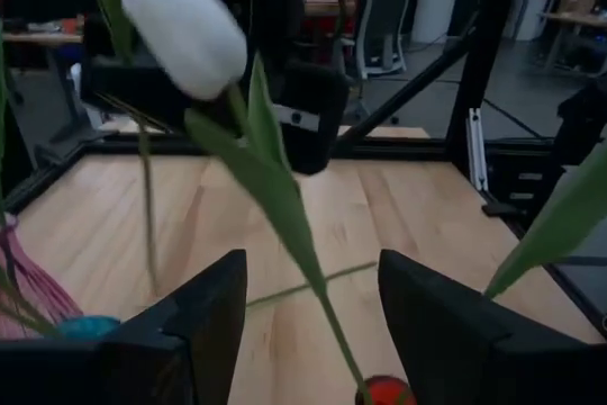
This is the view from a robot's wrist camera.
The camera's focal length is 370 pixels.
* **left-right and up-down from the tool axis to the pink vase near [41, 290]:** 22cm left; 12cm down
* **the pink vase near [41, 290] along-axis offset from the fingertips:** 17cm
